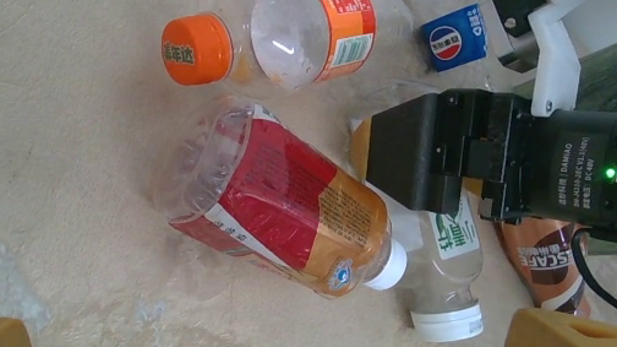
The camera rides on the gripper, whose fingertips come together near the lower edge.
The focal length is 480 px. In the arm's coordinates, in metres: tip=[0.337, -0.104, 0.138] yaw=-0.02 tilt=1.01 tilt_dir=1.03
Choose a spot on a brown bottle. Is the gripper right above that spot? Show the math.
Brown bottle: pixel (538, 248)
Where the gripper would land: (67, 336)
Offset right in the image ≈ 0.332 m
Offset up in the image ≈ 0.068 m
Image right, in the arm's axes = (cos(yaw), sin(yaw)) = (cos(-0.02), sin(-0.02)) = (1.000, -0.020)
Image up, in the arm's axes = (-sin(yaw), cos(yaw)) = (0.020, 1.000)
Move = offset right × image right + offset up × image up = 0.332 × (1.000, -0.020) + 0.068 × (0.020, 1.000) = (0.333, 0.061) m
New position = tip + move = (0.337, -0.104) + (0.333, 0.061) = (0.670, -0.043) m
Distance to move = √(0.333² + 0.061²) = 0.339 m
Lined up (within 0.02 m)? 0.339 ≥ 0.02, so no
